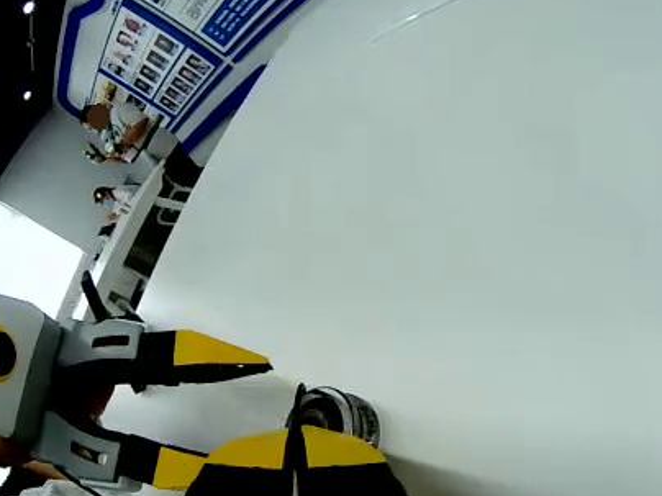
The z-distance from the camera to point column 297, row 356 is 19.7 cm.
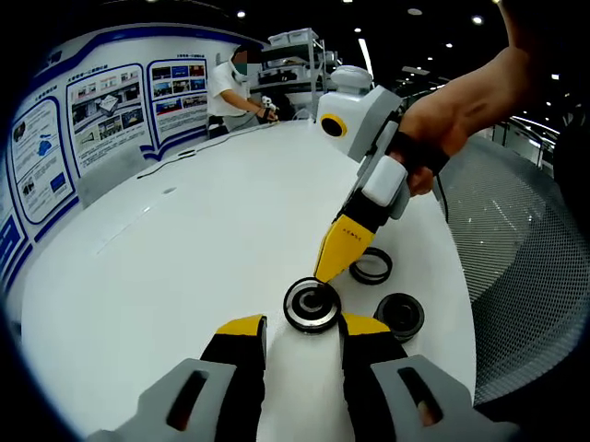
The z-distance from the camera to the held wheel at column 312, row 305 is 14.2 cm.
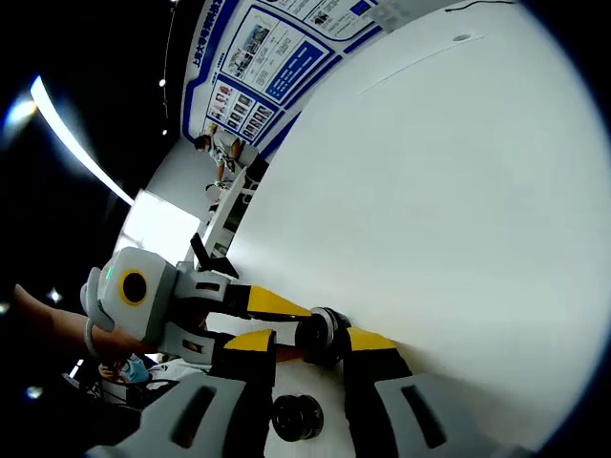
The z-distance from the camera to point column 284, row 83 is 193.6 cm.
